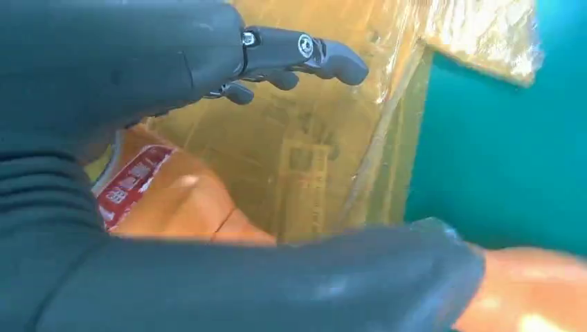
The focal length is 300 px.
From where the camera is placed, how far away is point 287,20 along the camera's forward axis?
0.818 ft

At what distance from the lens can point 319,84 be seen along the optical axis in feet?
0.735

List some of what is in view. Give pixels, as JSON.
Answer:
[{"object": "bottle", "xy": [173, 200]}]
